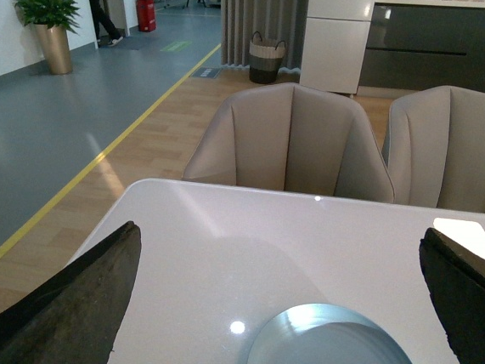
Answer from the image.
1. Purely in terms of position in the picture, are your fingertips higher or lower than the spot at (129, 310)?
higher
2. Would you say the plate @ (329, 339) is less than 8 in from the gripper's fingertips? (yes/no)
no
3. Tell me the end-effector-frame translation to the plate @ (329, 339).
right: 3.9 in; down: 13.6 in; forward: 7.4 in
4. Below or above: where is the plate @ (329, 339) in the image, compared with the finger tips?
below
